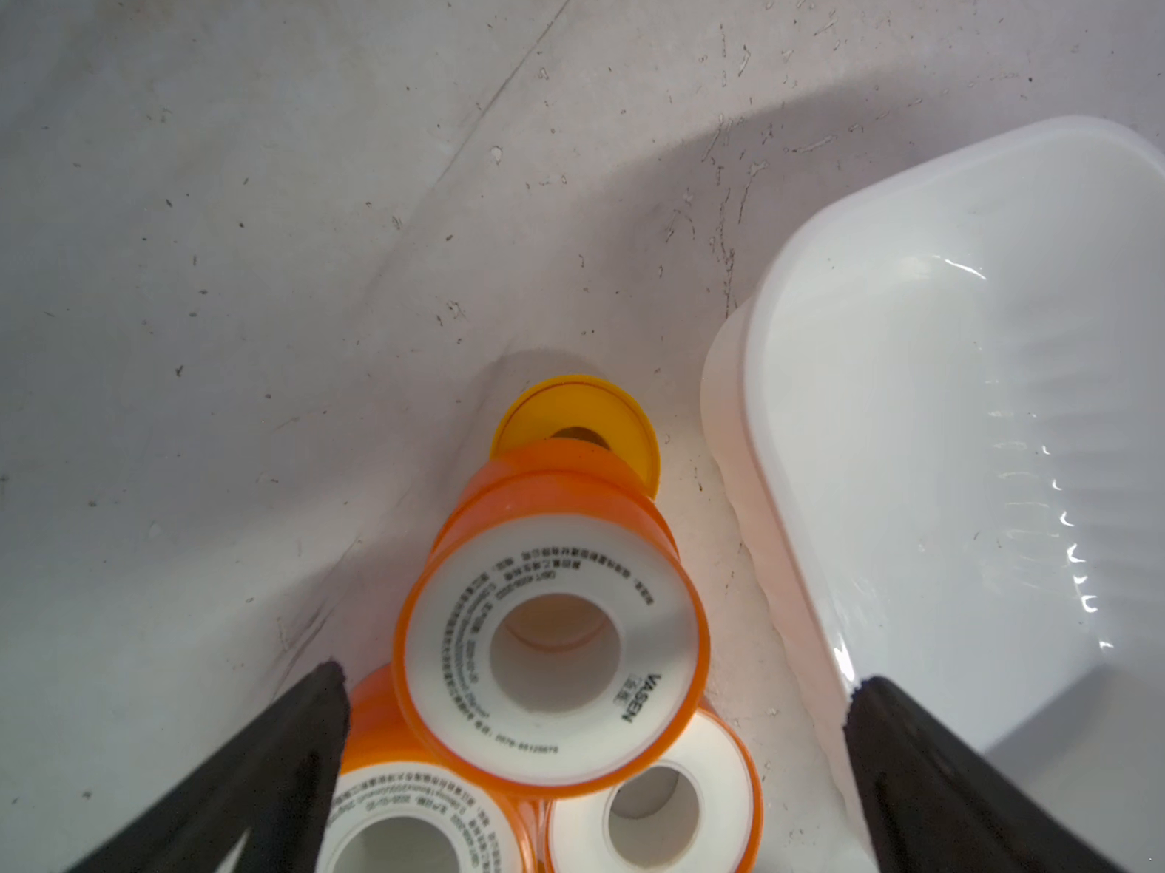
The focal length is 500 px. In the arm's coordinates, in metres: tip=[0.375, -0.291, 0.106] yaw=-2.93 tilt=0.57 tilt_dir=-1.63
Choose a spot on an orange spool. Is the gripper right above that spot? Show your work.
Orange spool: at (549, 664)
Going straight down, the gripper lands at: (597, 652)
Error right in the image: about -0.011 m
Error up in the image: about -0.004 m
Image right, in the arm's axes = (cos(yaw), sin(yaw)) = (cos(-2.93), sin(-2.93)) = (-0.978, -0.210)
Image up, in the arm's axes = (-sin(yaw), cos(yaw)) = (0.210, -0.978)
Move = error right * image right + error up * image up = -0.011 * (-0.978, -0.210) + (-0.004) * (0.210, -0.978) = (0.010, 0.006) m
Goal = tip + move = (0.375, -0.291) + (0.010, 0.006) = (0.385, -0.285) m
Distance to move = sqrt(0.010^2 + 0.006^2) = 0.012 m
Lined up (within 0.02 m)? 0.012 < 0.02, so yes
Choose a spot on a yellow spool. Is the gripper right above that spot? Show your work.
Yellow spool: at (575, 406)
Going straight down, the gripper lands at: (597, 652)
Error right in the image: about -0.002 m
Error up in the image: about 0.061 m
Image right, in the arm's axes = (cos(yaw), sin(yaw)) = (cos(-2.93), sin(-2.93)) = (-0.978, -0.210)
Image up, in the arm's axes = (-sin(yaw), cos(yaw)) = (0.210, -0.978)
Move = error right * image right + error up * image up = -0.002 * (-0.978, -0.210) + 0.061 * (0.210, -0.978) = (0.015, -0.059) m
Goal = tip + move = (0.375, -0.291) + (0.015, -0.059) = (0.390, -0.350) m
Distance to move = sqrt(0.015^2 + (-0.059)^2) = 0.061 m
Lined up (within 0.02 m)? 0.061 >= 0.02, so no
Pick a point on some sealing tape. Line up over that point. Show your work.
Sealing tape: at (693, 825)
Going straight down, the gripper lands at: (597, 652)
Error right in the image: about 0.038 m
Error up in the image: about -0.069 m
Image right, in the arm's axes = (cos(yaw), sin(yaw)) = (cos(-2.93), sin(-2.93)) = (-0.978, -0.210)
Image up, in the arm's axes = (-sin(yaw), cos(yaw)) = (0.210, -0.978)
Move = error right * image right + error up * image up = 0.038 * (-0.978, -0.210) + (-0.069) * (0.210, -0.978) = (-0.052, 0.060) m
Goal = tip + move = (0.375, -0.291) + (-0.052, 0.060) = (0.323, -0.231) m
Distance to move = sqrt((-0.052)^2 + 0.060^2) = 0.079 m
Lined up before moving (within 0.02 m)? 0.079 >= 0.02, so no
